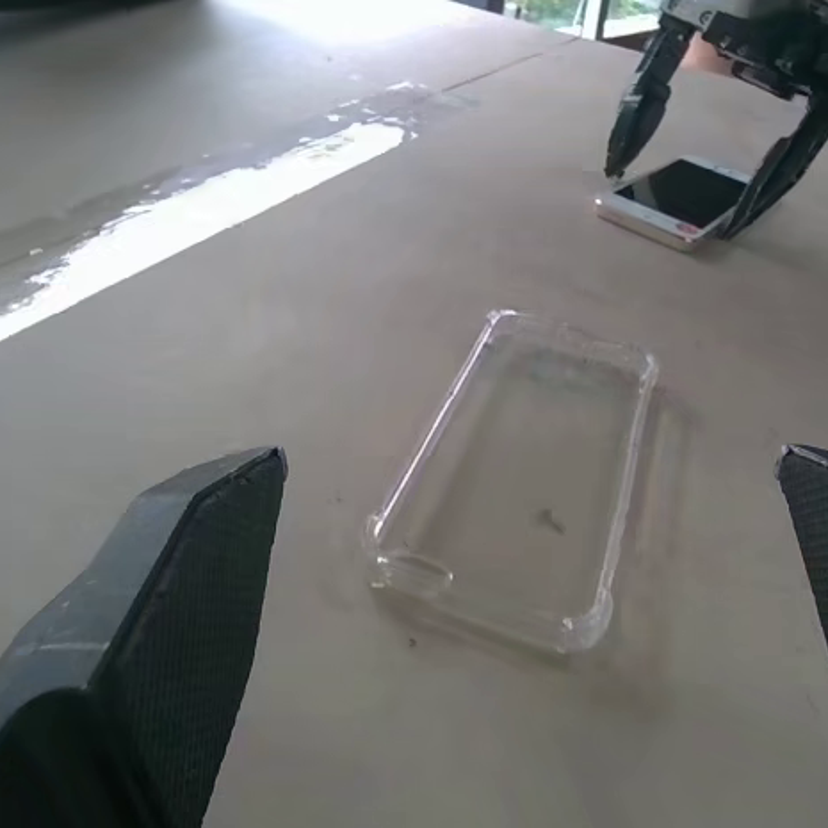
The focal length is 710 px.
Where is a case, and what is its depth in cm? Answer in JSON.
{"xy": [522, 483], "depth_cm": 18.6}
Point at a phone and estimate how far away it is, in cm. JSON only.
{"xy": [682, 194], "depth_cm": 34.1}
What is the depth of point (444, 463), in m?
0.19
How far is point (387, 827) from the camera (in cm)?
11.5
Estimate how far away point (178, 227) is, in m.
0.26
